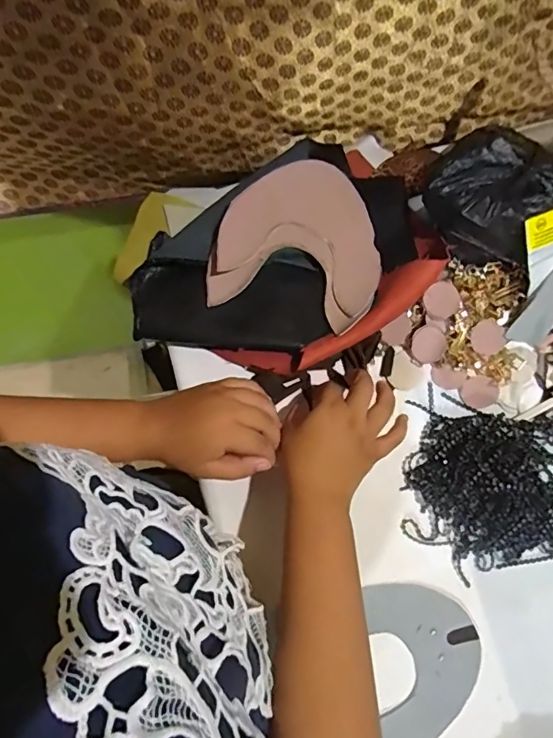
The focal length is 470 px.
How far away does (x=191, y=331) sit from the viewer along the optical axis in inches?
18.02

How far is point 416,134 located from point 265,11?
25.9 centimetres

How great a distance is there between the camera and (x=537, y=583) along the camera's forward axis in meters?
0.440

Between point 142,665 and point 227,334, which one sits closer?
point 142,665

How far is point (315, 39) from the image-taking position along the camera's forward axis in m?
0.398

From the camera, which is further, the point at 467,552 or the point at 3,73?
the point at 467,552

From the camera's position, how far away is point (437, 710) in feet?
1.354

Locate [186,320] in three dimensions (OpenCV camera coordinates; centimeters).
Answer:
(-8.7, -4.7, 46.1)

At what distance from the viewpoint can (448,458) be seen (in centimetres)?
44.1

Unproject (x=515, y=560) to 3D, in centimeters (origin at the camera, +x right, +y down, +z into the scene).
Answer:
(22.2, 17.8, 44.0)

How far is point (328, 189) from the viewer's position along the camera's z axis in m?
0.493

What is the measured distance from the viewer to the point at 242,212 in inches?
18.14

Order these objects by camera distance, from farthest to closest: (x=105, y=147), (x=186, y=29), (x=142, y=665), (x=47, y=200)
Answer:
(x=47, y=200) > (x=105, y=147) > (x=186, y=29) > (x=142, y=665)

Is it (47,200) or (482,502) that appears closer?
(482,502)

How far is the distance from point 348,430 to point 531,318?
223 mm

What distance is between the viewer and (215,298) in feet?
1.482

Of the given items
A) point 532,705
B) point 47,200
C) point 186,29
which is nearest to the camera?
point 186,29

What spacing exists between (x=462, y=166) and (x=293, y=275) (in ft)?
0.619

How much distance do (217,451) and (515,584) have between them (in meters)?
0.307

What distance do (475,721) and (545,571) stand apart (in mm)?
145

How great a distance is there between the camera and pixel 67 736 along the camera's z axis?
15.4 centimetres

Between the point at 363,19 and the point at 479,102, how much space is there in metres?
0.195

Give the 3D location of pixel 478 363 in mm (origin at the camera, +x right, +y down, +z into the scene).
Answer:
(199, -5, 465)
